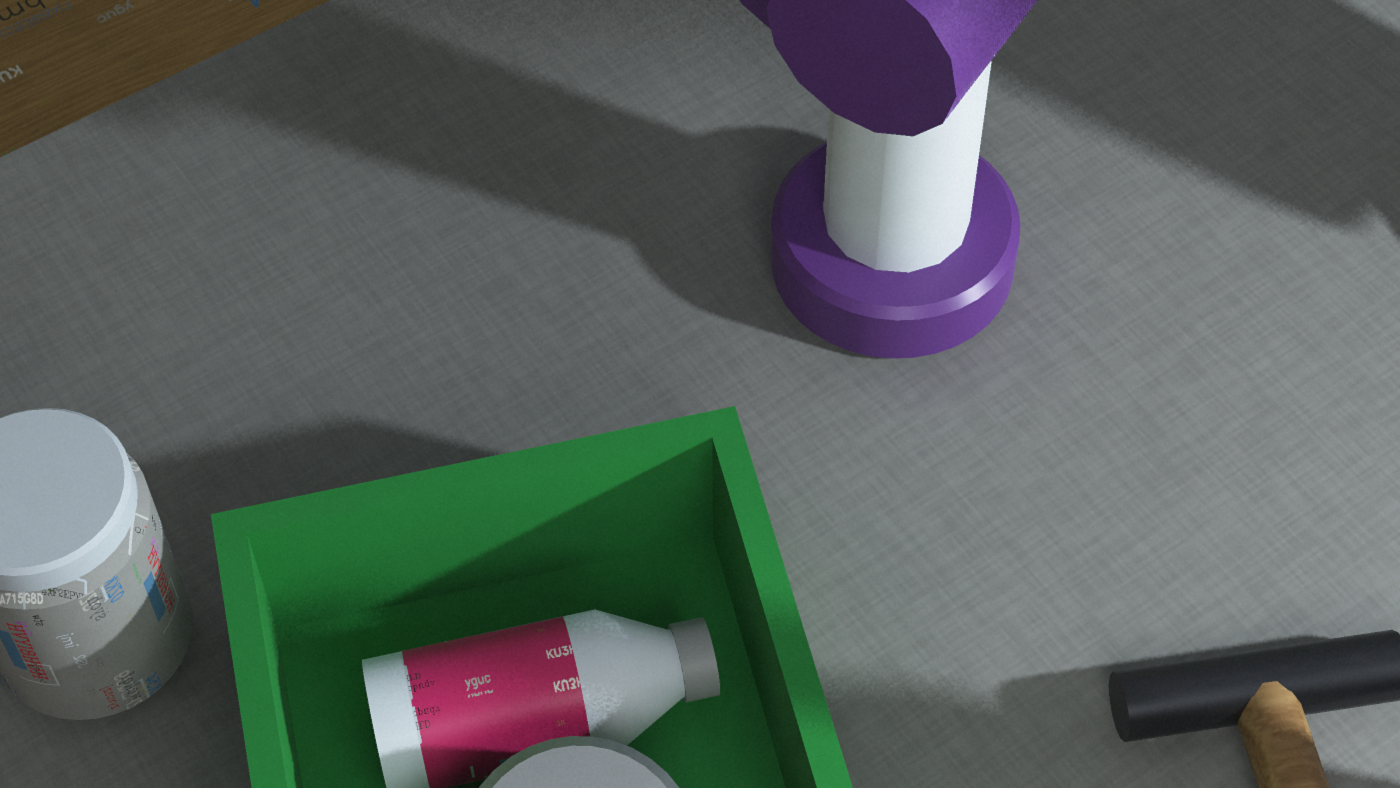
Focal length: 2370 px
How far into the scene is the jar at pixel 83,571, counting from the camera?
Roughly 32.8 inches.
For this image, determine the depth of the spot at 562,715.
Roughly 33.8 inches.
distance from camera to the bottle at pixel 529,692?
Roughly 33.7 inches.
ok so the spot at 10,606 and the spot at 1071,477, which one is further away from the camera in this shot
The spot at 1071,477.
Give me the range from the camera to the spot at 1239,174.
Roughly 41.8 inches.
